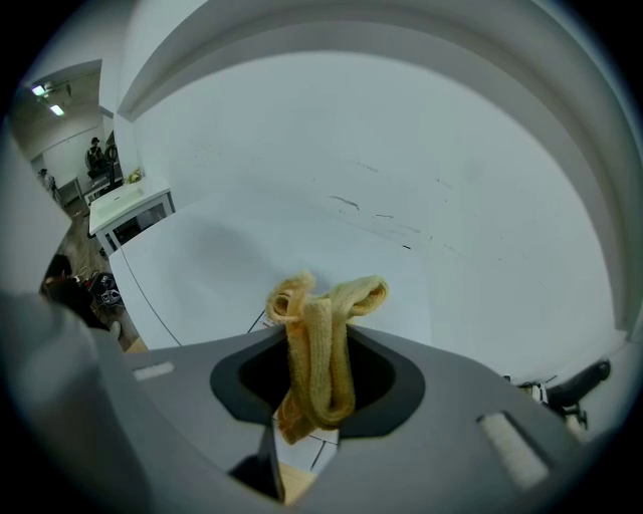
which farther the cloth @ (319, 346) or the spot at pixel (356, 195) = the spot at pixel (356, 195)
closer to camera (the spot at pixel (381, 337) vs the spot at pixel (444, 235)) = the spot at pixel (381, 337)
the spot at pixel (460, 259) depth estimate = 13 in
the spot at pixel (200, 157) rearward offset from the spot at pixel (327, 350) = 16 in
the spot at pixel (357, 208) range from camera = 15 in
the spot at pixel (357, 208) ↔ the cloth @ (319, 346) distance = 14 in
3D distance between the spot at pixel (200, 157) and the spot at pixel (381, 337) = 33 in
